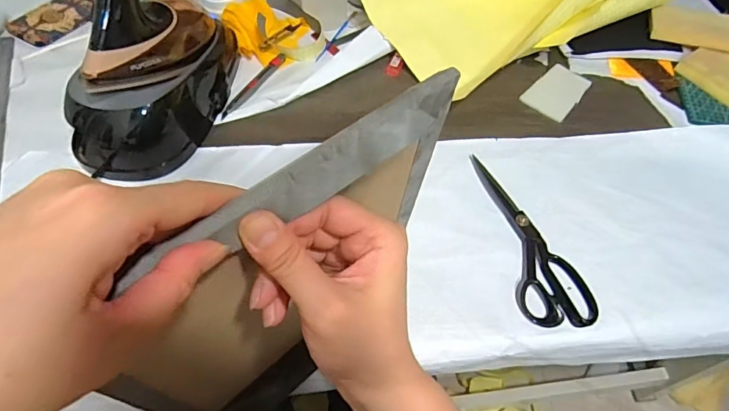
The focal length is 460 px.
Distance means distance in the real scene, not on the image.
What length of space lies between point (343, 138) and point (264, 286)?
8.6cm

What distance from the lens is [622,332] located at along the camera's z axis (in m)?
0.51

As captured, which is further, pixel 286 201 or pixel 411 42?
pixel 411 42

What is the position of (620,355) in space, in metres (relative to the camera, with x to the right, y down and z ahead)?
(0.291, 0.169, 0.517)

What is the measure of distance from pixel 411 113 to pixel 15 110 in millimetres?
654

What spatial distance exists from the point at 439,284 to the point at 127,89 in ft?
1.41

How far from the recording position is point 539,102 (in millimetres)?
692

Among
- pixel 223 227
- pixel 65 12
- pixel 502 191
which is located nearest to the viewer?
pixel 223 227

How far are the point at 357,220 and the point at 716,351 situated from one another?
51.9cm

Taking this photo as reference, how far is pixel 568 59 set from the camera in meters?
0.75

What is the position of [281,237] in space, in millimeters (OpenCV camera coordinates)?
(-39, 14, 226)

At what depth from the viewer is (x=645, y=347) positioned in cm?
51.4

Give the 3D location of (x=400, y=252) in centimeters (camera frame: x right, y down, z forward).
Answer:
(2.0, 2.5, 25.5)

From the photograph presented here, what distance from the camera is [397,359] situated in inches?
9.72

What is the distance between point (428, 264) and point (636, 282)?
247 mm

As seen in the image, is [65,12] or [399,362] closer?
[399,362]

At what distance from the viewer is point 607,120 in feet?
2.19

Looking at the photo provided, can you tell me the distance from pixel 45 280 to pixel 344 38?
68.5 cm

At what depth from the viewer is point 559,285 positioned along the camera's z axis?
516mm

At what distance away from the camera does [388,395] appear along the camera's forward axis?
24.9 cm

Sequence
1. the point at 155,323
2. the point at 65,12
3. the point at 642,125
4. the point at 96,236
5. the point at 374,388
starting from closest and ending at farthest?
1. the point at 96,236
2. the point at 155,323
3. the point at 374,388
4. the point at 642,125
5. the point at 65,12

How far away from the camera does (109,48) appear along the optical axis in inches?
20.93
